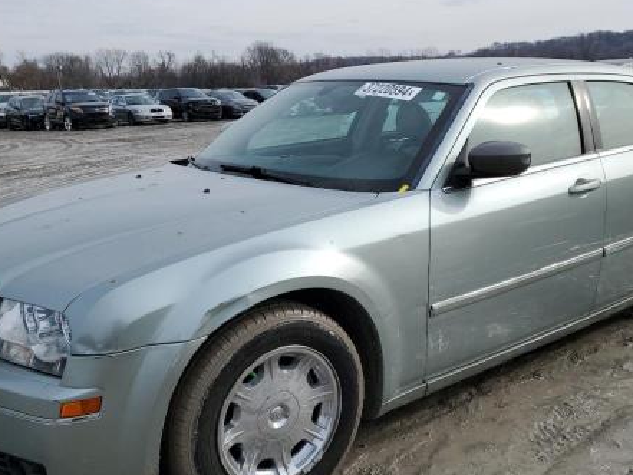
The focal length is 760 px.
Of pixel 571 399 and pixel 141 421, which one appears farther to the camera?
pixel 571 399

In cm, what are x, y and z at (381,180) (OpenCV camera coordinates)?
(28, -24, 325)

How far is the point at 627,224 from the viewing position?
407 centimetres

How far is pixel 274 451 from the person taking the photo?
2801 mm

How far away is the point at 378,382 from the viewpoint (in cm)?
305

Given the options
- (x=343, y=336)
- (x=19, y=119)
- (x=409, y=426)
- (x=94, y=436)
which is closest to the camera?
(x=94, y=436)

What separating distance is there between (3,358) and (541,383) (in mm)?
2638

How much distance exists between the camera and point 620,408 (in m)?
3.60

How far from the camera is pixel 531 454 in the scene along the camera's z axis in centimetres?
319

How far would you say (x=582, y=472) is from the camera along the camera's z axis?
9.91 ft

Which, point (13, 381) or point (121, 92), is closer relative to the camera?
point (13, 381)

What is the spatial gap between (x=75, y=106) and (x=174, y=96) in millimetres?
7522

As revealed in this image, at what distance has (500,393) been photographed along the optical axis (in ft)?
12.4

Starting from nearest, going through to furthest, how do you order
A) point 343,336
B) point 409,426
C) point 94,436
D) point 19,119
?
1. point 94,436
2. point 343,336
3. point 409,426
4. point 19,119

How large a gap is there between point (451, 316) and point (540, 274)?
634 millimetres

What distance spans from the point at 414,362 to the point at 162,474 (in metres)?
1.10

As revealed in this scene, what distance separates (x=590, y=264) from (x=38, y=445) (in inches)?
110

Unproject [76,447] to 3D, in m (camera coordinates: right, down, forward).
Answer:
(-0.75, 0.65, 2.34)

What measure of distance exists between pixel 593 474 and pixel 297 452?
47.5 inches

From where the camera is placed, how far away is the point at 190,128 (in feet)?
94.2

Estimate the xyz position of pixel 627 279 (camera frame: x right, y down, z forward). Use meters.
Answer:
(1.74, 0.23, 4.21)

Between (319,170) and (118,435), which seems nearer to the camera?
(118,435)

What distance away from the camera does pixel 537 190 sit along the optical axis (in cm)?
355
